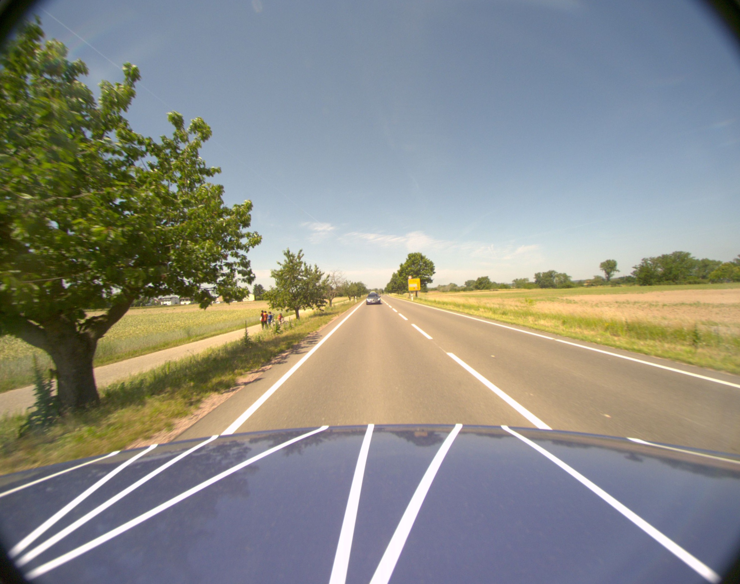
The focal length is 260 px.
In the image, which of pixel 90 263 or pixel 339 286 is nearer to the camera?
pixel 90 263

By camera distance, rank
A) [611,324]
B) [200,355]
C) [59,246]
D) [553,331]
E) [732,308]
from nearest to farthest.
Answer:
[59,246] → [611,324] → [553,331] → [200,355] → [732,308]

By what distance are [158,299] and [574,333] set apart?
12430 mm

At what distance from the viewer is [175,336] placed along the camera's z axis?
16.3m

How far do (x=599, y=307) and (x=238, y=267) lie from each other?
31506 mm

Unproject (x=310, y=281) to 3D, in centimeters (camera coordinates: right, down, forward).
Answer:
(-437, -93, 1869)

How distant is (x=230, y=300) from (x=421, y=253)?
54.2 meters

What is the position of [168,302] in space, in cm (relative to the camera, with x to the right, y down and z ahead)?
(-431, 16, 553)

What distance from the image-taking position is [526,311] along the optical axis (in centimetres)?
1375

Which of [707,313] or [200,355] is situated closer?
[200,355]

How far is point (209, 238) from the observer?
18.3 feet

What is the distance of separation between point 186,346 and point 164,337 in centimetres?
139

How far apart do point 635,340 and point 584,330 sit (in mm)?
1757

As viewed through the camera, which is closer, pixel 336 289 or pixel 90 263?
pixel 90 263

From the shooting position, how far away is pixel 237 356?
7.87 m

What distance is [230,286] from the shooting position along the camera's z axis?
19.6 feet

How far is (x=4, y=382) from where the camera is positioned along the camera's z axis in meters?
8.74

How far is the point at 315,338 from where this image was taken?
390 inches

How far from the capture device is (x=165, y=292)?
5.47 metres

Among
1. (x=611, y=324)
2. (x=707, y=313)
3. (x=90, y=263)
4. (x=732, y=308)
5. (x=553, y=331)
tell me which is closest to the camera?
(x=90, y=263)

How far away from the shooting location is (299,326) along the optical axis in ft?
48.8

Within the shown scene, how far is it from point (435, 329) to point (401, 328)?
1.48 m

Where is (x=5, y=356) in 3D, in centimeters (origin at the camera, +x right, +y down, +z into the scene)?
(-1323, 221, 939)
